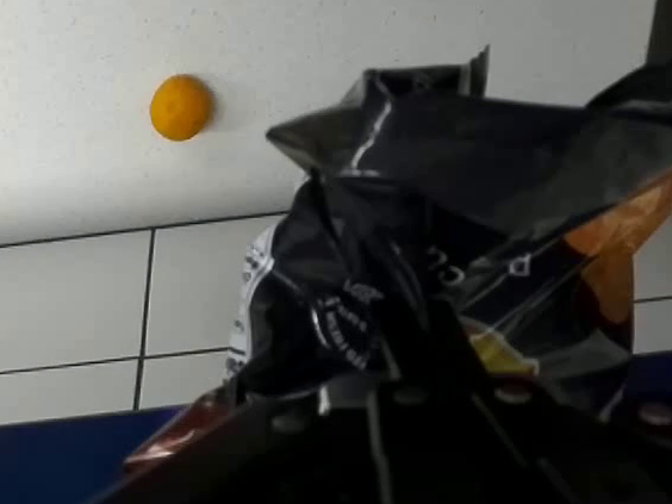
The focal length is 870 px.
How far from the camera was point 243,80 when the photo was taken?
2.848 ft

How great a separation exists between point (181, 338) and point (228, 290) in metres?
0.078

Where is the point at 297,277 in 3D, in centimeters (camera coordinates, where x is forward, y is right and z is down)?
(17.1, -0.8, 0.5)

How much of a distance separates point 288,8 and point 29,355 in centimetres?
42.0

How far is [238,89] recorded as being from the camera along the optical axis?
87.5 centimetres

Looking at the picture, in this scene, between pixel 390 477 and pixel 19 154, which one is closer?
pixel 390 477

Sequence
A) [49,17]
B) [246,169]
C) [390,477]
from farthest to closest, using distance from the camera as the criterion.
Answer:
1. [246,169]
2. [49,17]
3. [390,477]

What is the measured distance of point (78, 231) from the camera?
960mm

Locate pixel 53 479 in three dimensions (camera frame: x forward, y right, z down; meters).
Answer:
(0.293, -0.098, 0.079)

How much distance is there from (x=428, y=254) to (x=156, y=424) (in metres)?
0.179

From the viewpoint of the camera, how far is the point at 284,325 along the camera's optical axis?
169 mm

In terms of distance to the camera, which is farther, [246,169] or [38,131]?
[246,169]

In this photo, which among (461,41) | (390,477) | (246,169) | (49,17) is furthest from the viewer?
(246,169)

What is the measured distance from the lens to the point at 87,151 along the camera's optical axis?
2.948 ft

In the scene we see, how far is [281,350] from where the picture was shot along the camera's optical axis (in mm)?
166

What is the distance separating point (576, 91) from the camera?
3.018 ft

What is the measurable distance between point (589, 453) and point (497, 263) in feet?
0.209

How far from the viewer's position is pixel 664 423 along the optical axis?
0.121 m

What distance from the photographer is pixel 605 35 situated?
0.885 metres

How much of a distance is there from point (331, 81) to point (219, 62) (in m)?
0.114

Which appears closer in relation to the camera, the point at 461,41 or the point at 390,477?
the point at 390,477

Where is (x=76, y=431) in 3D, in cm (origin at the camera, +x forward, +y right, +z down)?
(30.9, -9.5, 6.6)

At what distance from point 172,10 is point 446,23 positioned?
0.864 feet
